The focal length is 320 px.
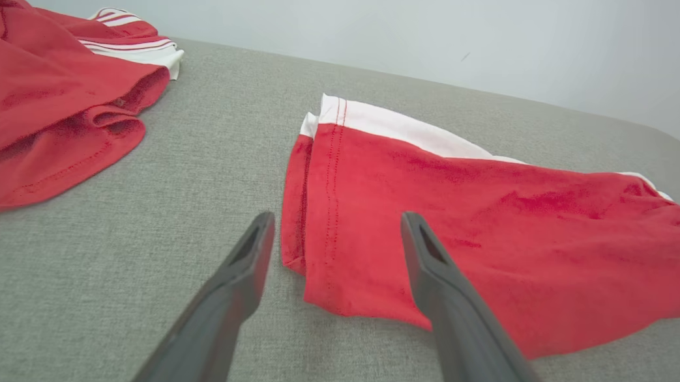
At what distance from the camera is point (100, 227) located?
0.534ft

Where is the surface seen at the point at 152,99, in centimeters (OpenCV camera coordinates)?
(-14.2, -7.0, 23.6)

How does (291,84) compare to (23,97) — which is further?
(291,84)

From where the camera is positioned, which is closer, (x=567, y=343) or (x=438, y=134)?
(x=567, y=343)

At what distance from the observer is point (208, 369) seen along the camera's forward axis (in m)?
0.062

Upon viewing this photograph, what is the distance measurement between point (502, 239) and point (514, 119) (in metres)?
0.230

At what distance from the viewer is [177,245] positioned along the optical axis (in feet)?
0.543

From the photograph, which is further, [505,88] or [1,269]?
[505,88]

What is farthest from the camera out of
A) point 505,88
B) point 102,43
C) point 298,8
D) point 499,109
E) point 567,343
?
point 505,88

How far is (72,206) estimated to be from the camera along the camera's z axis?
167mm

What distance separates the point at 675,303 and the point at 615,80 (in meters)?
0.645

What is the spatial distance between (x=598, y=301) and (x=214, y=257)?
0.205 meters

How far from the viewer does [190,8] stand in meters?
0.473

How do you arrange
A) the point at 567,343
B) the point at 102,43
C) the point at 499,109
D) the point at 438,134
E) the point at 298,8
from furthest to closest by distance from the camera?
the point at 298,8 → the point at 499,109 → the point at 102,43 → the point at 438,134 → the point at 567,343

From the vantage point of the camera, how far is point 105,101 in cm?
19.9

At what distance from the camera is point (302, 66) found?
0.356m

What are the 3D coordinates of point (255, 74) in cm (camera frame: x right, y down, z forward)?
(-8.4, -11.5, 31.2)

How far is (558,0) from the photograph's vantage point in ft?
1.715

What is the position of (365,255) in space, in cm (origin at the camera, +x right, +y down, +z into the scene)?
(1.3, 3.4, 16.8)

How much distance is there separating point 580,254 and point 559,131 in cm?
25.1

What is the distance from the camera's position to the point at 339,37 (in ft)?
1.728

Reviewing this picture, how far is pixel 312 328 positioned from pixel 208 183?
0.352ft

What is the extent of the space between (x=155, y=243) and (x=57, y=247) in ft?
0.150
